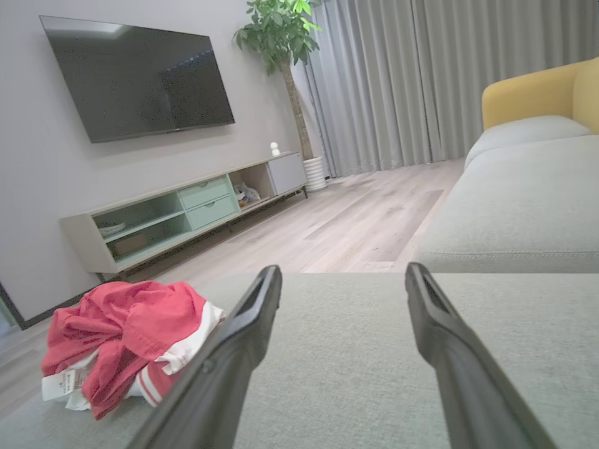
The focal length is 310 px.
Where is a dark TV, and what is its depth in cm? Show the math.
Location: (140, 72)
Edge pixels: (131, 26), (146, 134)
Size in pixels = sqrt((146 - 131)^2 + (134 - 26)^2) = 109 px
True size ≈ 72.8 cm
Distance = focal length * true size / size in pixels = 310 * 72.8 / 109 = 207.0 cm
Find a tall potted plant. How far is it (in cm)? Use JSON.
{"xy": [276, 36], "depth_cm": 289.1}
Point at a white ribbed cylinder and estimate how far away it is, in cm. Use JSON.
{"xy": [315, 173], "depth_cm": 340.3}
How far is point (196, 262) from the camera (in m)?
2.058
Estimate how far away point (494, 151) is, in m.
1.258
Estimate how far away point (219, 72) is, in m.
2.624
